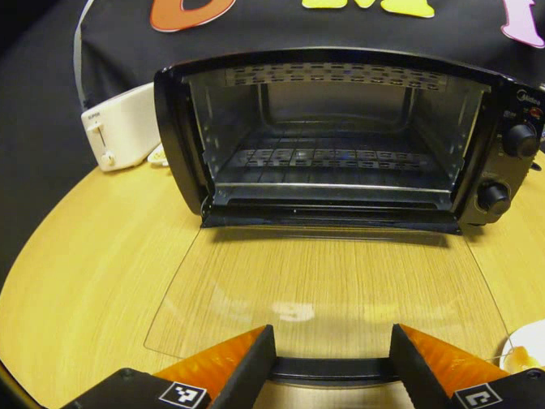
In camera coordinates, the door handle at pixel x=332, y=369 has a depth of 129mm.
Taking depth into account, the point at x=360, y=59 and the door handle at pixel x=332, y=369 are 238mm apart.
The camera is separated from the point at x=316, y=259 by 224mm.
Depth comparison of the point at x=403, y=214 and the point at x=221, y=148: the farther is the point at x=221, y=148.
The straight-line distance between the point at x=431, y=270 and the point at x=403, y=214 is 65mm.
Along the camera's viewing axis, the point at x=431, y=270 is 188mm out.
